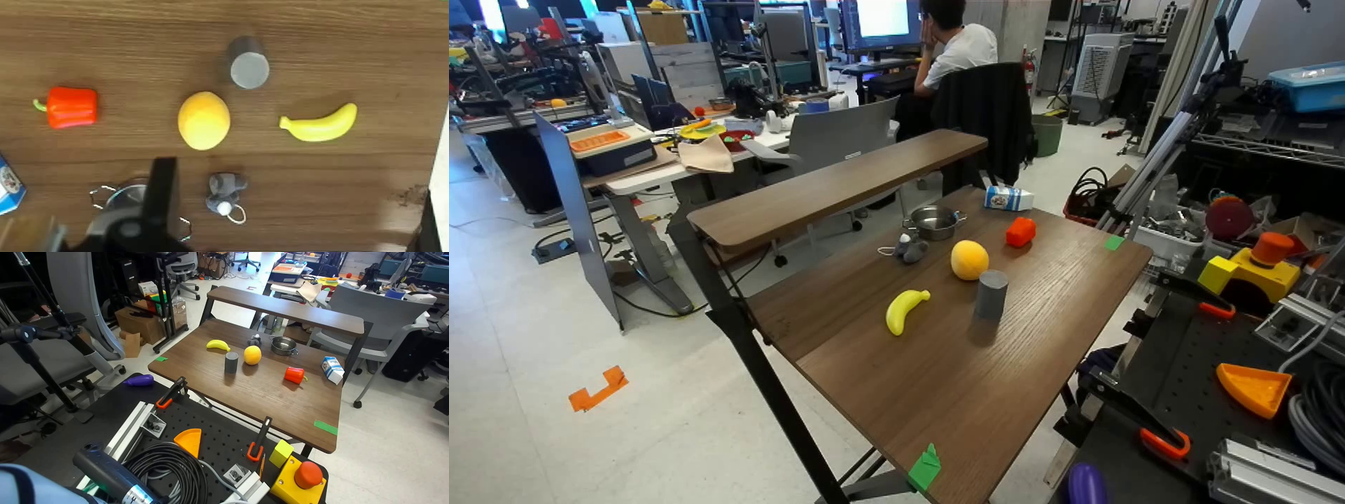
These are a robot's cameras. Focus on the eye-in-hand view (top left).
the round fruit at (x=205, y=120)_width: 66 millimeters
